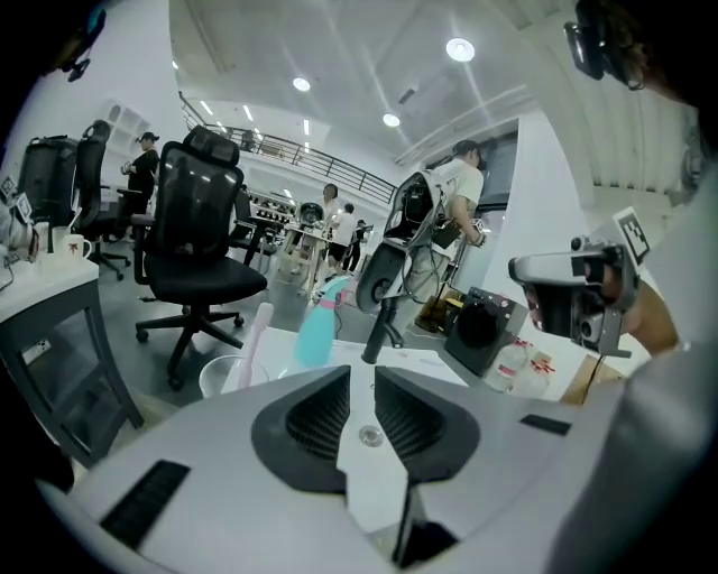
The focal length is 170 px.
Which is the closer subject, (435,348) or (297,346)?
(297,346)

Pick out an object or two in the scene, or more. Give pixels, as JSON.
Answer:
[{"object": "desk", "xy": [44, 302]}, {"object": "black office chair", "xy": [200, 242]}, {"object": "clear cup", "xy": [223, 377]}, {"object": "pink toothbrush", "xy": [257, 333]}]

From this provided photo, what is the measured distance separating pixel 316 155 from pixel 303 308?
18.667 feet

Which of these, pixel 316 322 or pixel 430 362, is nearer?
pixel 316 322

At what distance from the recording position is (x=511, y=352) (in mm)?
1246

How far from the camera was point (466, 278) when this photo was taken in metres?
3.033

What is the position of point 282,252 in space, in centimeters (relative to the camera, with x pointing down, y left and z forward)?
(-37.2, 84.7, 167.8)

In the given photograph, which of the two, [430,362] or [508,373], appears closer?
[430,362]

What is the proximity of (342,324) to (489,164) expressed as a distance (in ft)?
14.619

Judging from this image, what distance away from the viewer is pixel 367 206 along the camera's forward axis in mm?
5665

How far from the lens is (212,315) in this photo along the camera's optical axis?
75.9cm

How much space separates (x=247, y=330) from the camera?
102.1cm

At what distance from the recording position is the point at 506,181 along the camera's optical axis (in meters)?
2.363

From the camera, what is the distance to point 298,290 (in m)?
2.100

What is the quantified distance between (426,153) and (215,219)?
602.2 cm

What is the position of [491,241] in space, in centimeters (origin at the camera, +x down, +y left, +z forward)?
(-86.3, -241.7, 264.4)

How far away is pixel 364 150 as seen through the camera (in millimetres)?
5041

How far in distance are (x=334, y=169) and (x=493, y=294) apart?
5769 mm
